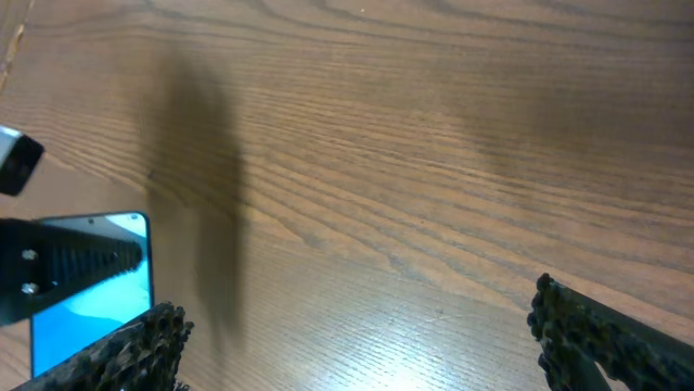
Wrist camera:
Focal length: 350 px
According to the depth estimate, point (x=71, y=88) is 52.1 cm from the camera.
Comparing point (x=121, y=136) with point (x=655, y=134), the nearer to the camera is point (x=655, y=134).
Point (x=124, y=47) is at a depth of 48.4 cm.
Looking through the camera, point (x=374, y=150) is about 30.3 cm away.
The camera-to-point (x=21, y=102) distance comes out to 57.6 cm.
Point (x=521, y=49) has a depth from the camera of 26.7 cm.
